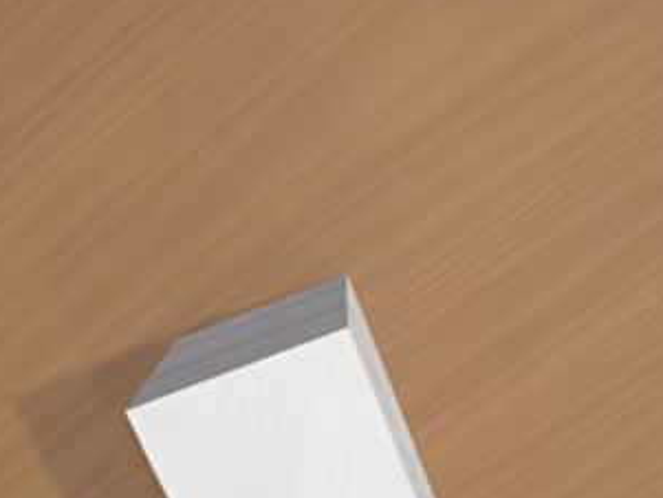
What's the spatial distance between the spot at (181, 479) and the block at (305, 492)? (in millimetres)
17mm
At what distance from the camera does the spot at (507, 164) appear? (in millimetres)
137mm
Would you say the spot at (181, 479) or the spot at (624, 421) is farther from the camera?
the spot at (624, 421)
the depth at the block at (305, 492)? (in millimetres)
109mm
